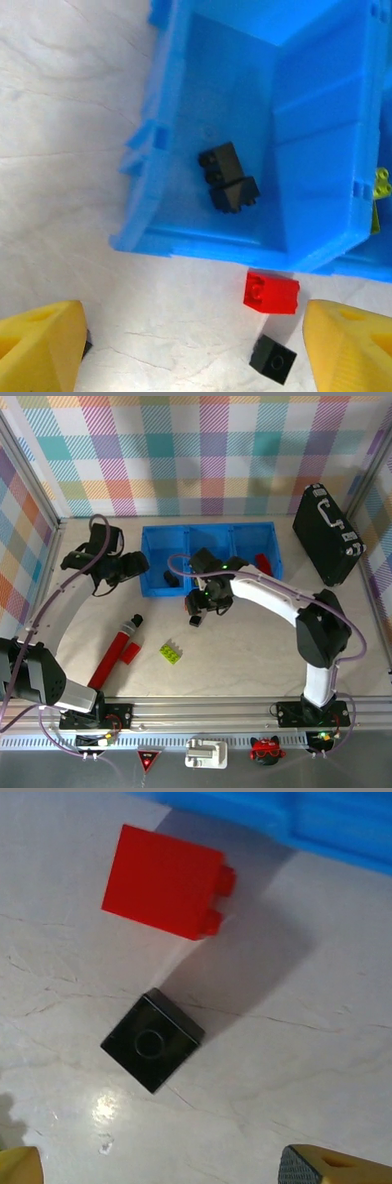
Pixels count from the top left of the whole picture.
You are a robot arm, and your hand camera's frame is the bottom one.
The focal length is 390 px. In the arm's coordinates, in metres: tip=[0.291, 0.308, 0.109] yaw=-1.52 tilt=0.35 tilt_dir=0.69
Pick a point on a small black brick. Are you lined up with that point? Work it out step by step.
Small black brick: pixel (151, 1041)
Spot straight below the gripper: (202, 1059)
Gap right in the picture ≈ -0.019 m
Gap up in the picture ≈ 0.013 m
Picture right, in the arm's axes = (cos(yaw), sin(yaw)) = (cos(-1.52), sin(-1.52)) = (0.051, -0.999)
Picture up, in the arm's axes = (-sin(yaw), cos(yaw)) = (0.999, 0.051)
Move = gap right × picture right + gap up × picture up = -0.019 × (0.051, -0.999) + 0.013 × (0.999, 0.051) = (0.012, 0.020) m
Goal = tip + move = (0.291, 0.308) + (0.012, 0.020) = (0.303, 0.328) m
Distance to move = √(0.012² + 0.020²) = 0.023 m
Lined up (within 0.02 m)? 0.023 ≥ 0.02, so no
